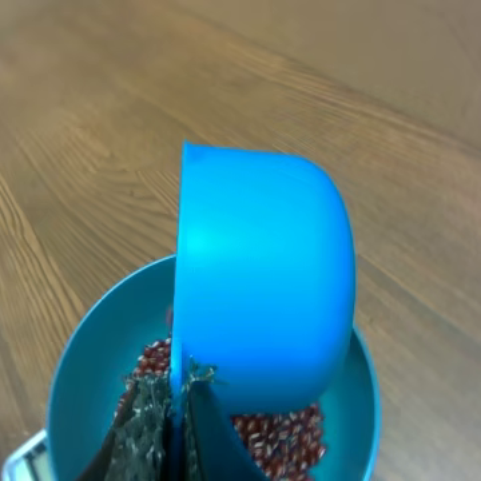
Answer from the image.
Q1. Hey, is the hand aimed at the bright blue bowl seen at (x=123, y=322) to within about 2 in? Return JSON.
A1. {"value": false}

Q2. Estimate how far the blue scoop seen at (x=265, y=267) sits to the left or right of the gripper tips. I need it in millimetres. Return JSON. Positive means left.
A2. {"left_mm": -18}

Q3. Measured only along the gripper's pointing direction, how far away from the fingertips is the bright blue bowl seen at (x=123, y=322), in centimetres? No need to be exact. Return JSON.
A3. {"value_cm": 16}

